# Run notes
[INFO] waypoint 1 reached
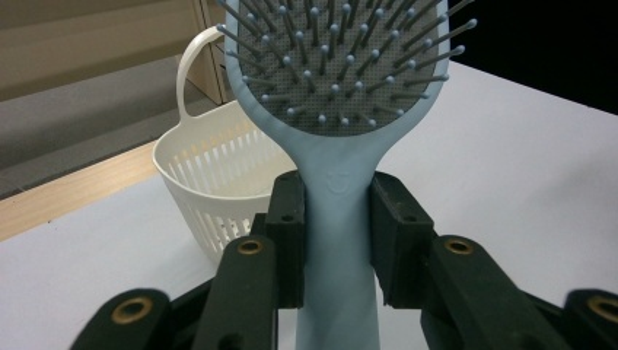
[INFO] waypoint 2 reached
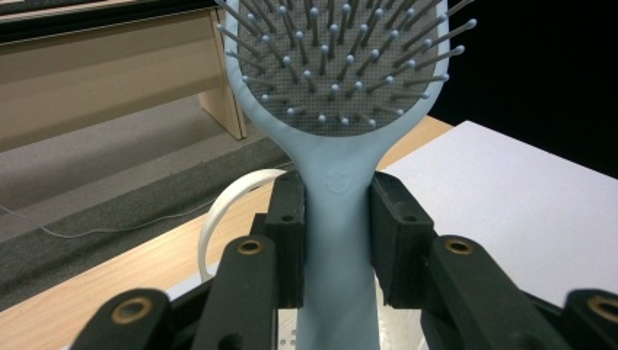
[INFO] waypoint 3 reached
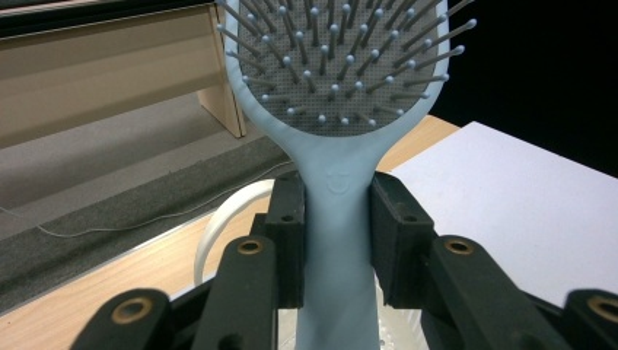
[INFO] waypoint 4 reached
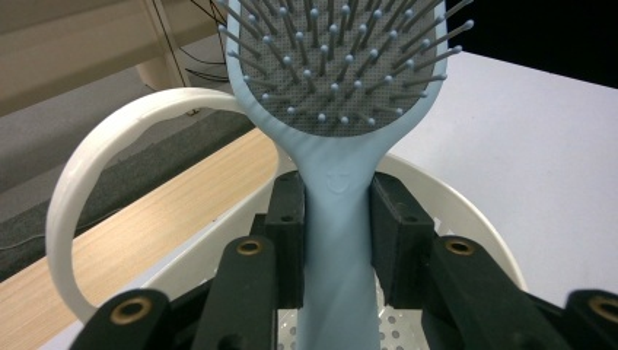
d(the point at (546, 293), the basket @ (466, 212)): 13.8cm.
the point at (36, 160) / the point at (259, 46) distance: 187.7cm.
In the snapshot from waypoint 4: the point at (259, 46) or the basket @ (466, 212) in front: The point at (259, 46).
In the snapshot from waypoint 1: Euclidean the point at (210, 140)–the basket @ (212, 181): 3.8cm.
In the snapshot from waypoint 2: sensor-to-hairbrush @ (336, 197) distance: 9.4cm.
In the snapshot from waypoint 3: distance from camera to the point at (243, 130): 181.8cm.
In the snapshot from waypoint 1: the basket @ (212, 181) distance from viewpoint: 27.1cm.
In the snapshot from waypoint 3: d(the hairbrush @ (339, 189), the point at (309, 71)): 3.5cm.
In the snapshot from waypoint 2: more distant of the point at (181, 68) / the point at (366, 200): The point at (181, 68).
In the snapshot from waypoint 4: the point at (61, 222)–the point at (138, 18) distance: 149.2cm.
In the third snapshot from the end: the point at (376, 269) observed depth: 9.1cm.
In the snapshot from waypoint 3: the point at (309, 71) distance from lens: 8.8cm.
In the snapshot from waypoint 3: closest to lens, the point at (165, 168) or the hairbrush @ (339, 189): The hairbrush @ (339, 189).
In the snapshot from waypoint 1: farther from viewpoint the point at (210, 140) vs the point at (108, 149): The point at (108, 149).
